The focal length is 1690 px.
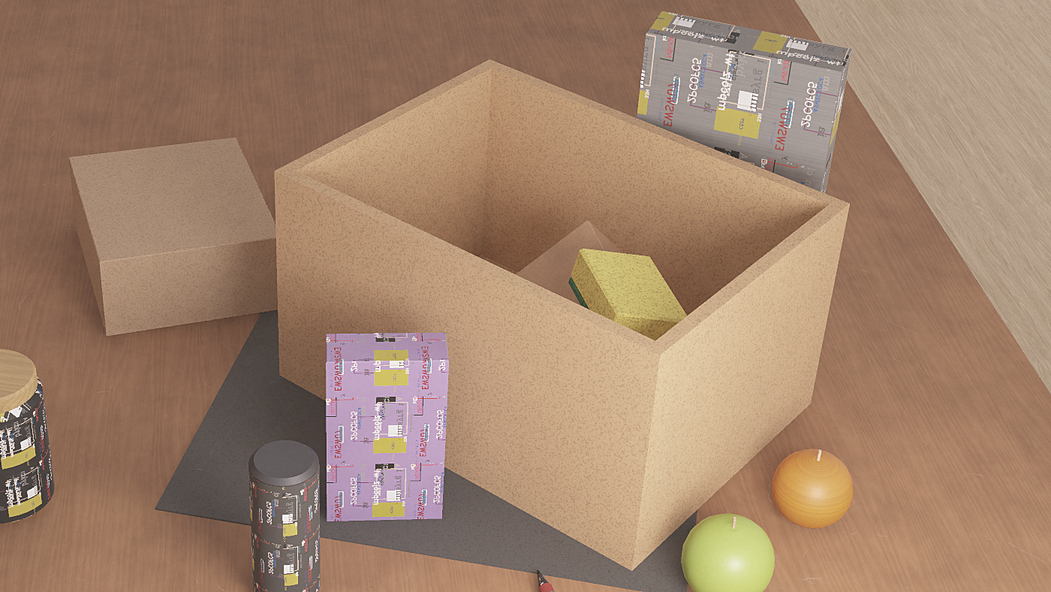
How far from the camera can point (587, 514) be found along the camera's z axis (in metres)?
1.394

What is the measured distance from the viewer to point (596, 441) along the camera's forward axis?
135.0cm

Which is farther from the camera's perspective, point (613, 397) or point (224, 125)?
point (224, 125)

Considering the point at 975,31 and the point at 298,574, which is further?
the point at 975,31

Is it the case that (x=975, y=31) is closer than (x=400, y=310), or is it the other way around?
(x=400, y=310)

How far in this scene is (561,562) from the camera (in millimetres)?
1393

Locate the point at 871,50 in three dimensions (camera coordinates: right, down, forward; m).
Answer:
(0.840, -0.596, 4.105)

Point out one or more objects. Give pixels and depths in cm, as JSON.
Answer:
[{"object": "can", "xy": [284, 518], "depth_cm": 127.4}, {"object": "box", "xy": [174, 235], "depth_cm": 161.0}]

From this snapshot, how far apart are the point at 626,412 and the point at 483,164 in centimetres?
46.2

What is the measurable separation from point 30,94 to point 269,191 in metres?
0.363

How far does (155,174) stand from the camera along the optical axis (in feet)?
5.581

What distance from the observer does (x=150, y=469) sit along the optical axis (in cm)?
146.0

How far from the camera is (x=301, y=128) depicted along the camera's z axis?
197.7cm

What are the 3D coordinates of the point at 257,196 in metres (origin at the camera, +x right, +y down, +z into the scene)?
(-0.266, -0.099, 1.678)

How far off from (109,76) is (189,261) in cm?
54.7

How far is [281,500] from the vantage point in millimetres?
1264

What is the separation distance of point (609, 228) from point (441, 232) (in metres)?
0.173

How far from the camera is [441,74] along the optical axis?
83.29 inches
